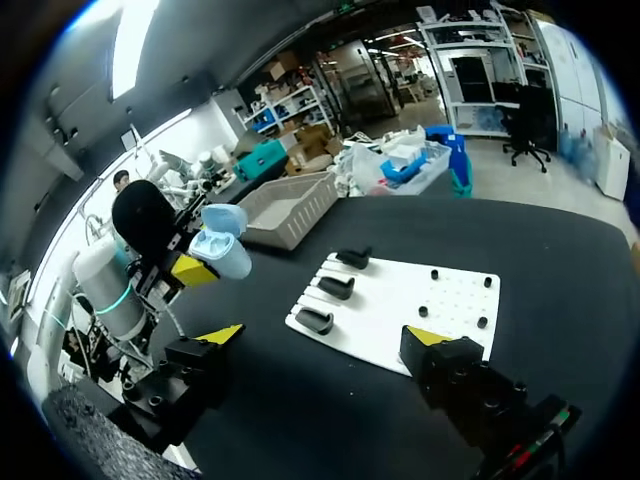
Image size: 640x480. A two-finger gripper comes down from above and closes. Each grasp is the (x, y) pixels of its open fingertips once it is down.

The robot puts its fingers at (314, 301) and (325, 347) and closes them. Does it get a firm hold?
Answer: Yes

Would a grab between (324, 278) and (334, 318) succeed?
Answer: No

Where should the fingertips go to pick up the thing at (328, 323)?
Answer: [[309, 338], [327, 310]]

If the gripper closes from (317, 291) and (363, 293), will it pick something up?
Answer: Yes

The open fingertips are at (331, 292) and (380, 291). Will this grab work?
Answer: No

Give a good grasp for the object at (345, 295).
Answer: [[331, 305], [345, 280]]

